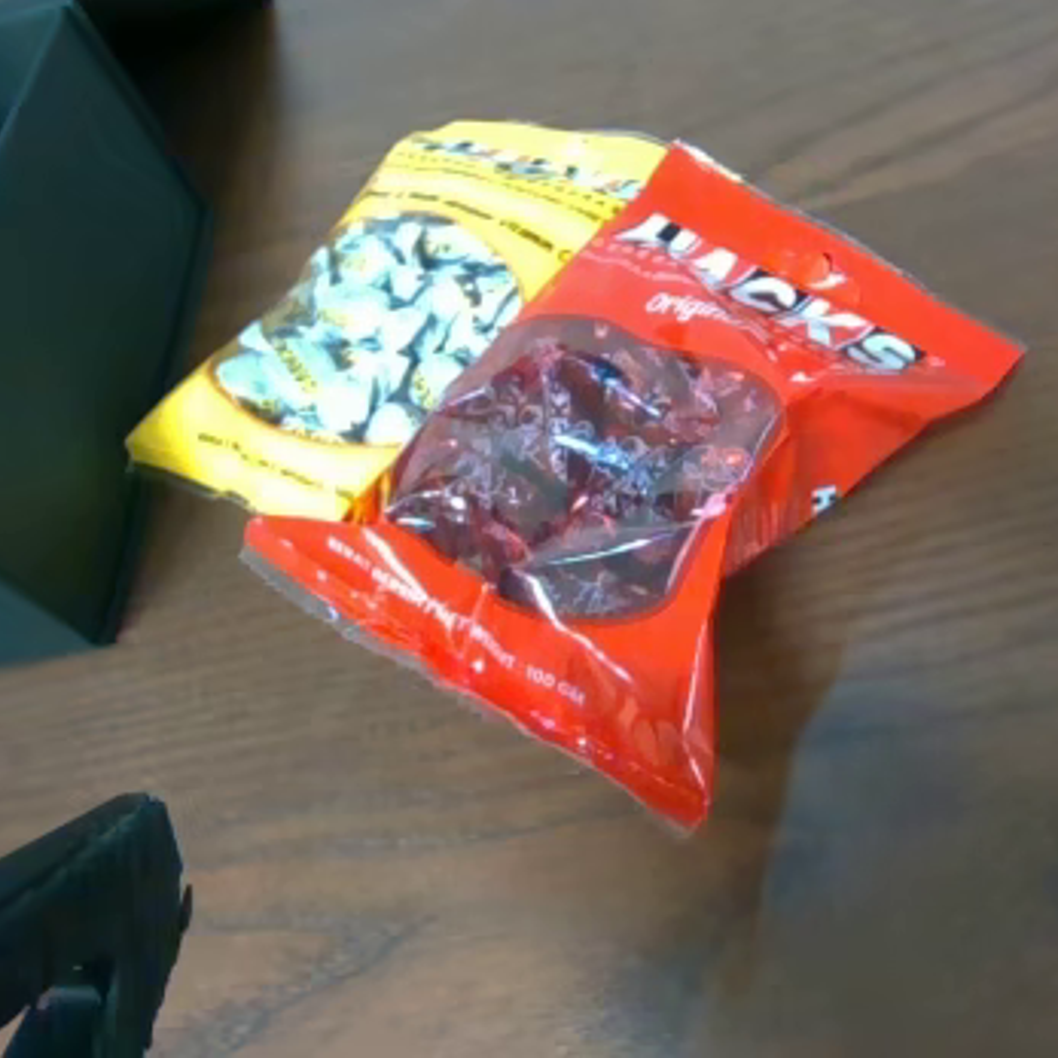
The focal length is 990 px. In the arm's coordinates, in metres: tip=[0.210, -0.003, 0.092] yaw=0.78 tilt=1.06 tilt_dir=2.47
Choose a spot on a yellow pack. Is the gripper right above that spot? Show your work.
Yellow pack: at (291, 419)
Where the gripper would land: (758, 1026)
Offset right in the picture: about -0.110 m
Offset up in the picture: about 0.139 m
Picture right, in the arm's axes = (cos(yaw), sin(yaw)) = (cos(0.78), sin(0.78)) = (0.711, 0.703)
Picture up, in the arm's axes = (-sin(yaw), cos(yaw)) = (-0.703, 0.711)
Move = offset right * picture right + offset up * picture up = -0.110 * (0.711, 0.703) + 0.139 * (-0.703, 0.711) = (-0.176, 0.021) m
Goal = tip + move = (0.210, -0.003) + (-0.176, 0.021) = (0.034, 0.018) m
Length of the move = sqrt((-0.176)^2 + 0.021^2) = 0.177 m
Lined up (within 0.02 m)? 0.177 >= 0.02, so no
